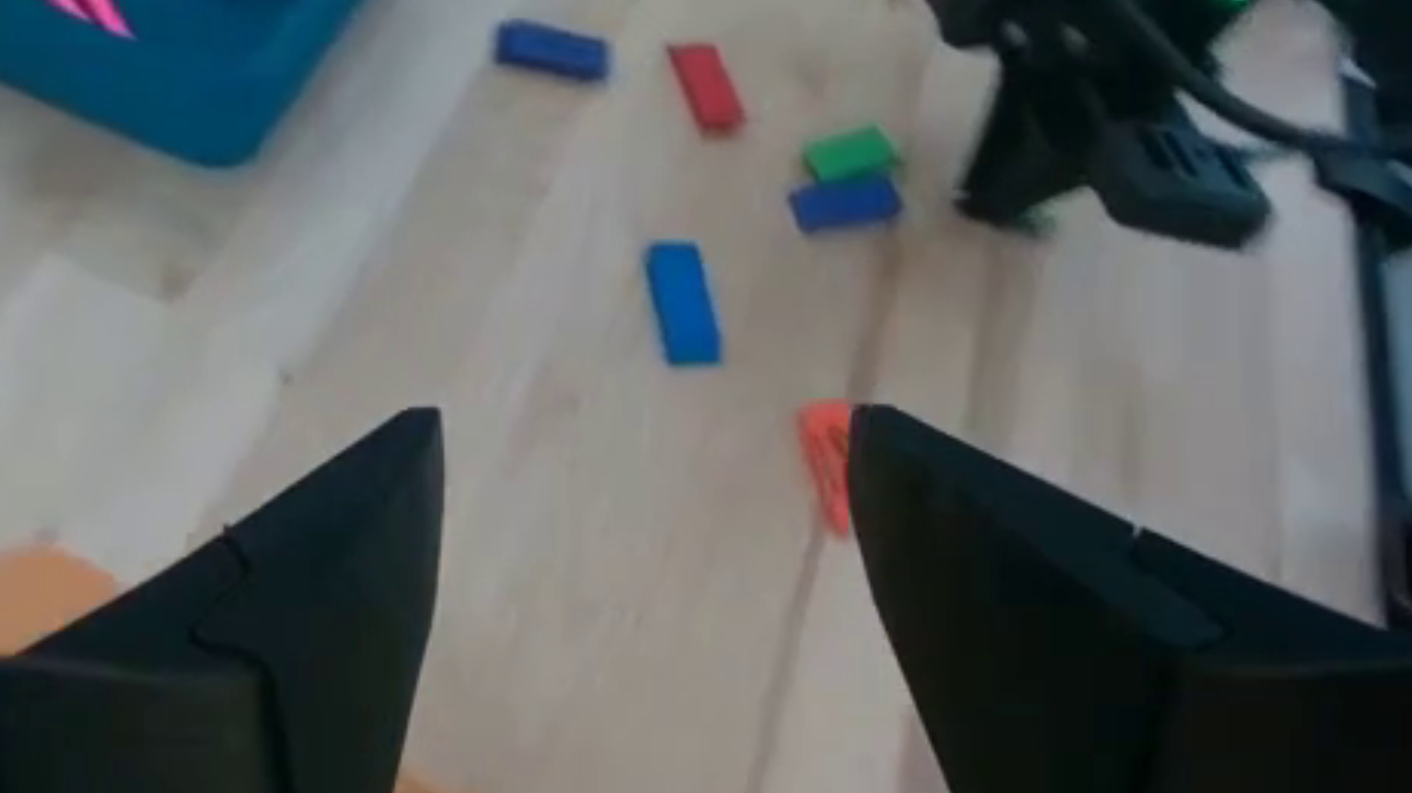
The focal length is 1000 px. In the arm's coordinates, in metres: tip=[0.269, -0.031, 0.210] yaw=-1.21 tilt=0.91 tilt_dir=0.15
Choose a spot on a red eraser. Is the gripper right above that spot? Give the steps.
Red eraser: pixel (693, 59)
Where the gripper would land: (406, 718)
Gap right in the picture: about 0.104 m
Gap up in the picture: about 0.274 m
Picture right, in the arm's axes = (cos(yaw), sin(yaw)) = (cos(-1.21), sin(-1.21)) = (0.353, -0.936)
Picture up, in the arm's axes = (-sin(yaw), cos(yaw)) = (0.936, 0.353)
Move = gap right * picture right + gap up * picture up = 0.104 * (0.353, -0.936) + 0.274 * (0.936, 0.353) = (0.293, -0.001) m
Goal = tip + move = (0.269, -0.031) + (0.293, -0.001) = (0.562, -0.032) m
Length of the move = sqrt(0.293^2 + (-0.001)^2) = 0.293 m
Lined up (within 0.02 m)? 0.293 >= 0.02, so no
